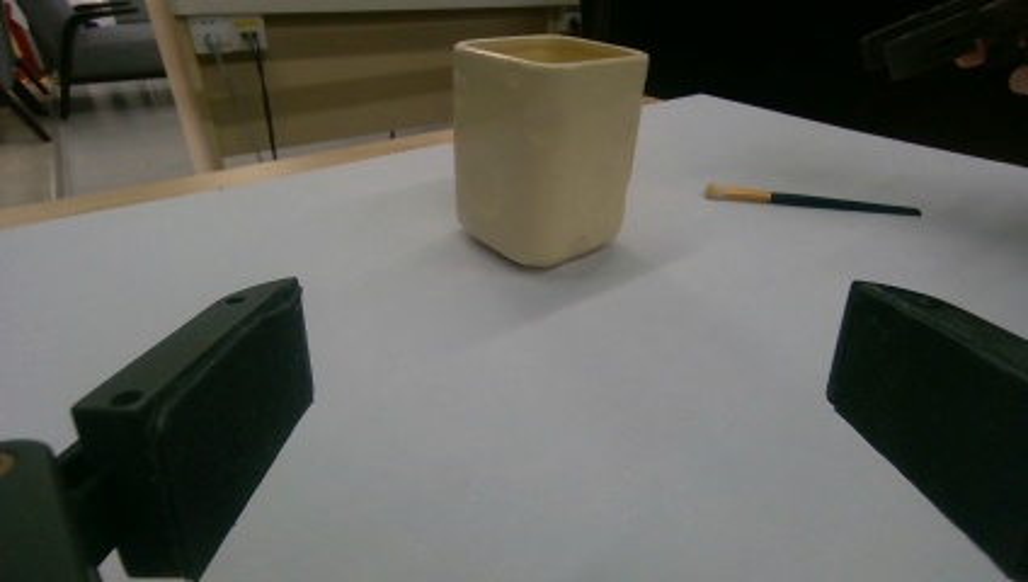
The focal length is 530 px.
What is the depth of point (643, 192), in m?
0.41
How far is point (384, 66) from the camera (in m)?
1.62
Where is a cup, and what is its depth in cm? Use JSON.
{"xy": [546, 151], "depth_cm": 25.6}
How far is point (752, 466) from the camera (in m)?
0.19
